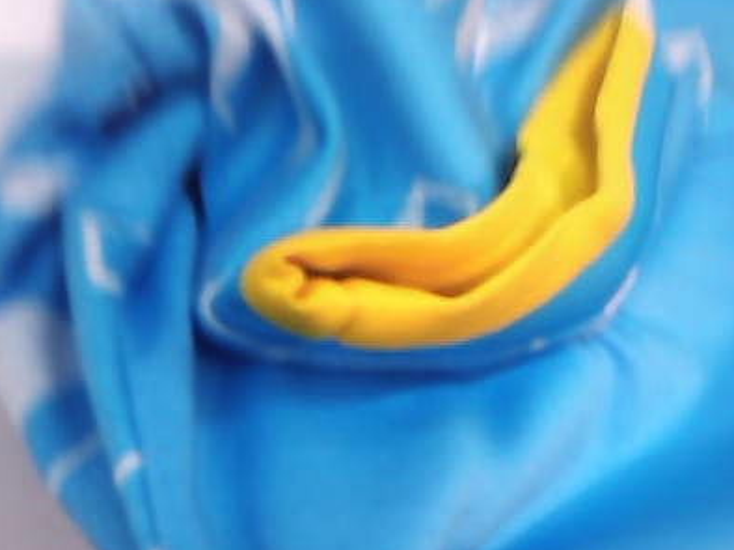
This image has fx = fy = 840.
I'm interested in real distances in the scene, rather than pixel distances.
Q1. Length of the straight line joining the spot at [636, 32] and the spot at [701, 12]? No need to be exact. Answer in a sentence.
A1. A straight line from the spot at [636, 32] to the spot at [701, 12] would be 3 cm long.

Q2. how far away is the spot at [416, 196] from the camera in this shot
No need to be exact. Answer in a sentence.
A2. The camera is separated from the spot at [416, 196] by 20 cm.

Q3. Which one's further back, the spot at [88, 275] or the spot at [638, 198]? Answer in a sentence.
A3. Seen from the camera, of the spot at [88, 275] and the spot at [638, 198] the further one is the spot at [638, 198].

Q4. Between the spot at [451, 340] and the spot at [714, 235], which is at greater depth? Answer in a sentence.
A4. Of the pair the spot at [451, 340] and the spot at [714, 235], the one farther out is the spot at [714, 235].

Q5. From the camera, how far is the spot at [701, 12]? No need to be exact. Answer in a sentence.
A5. The spot at [701, 12] has a depth from the camera of 24 cm.

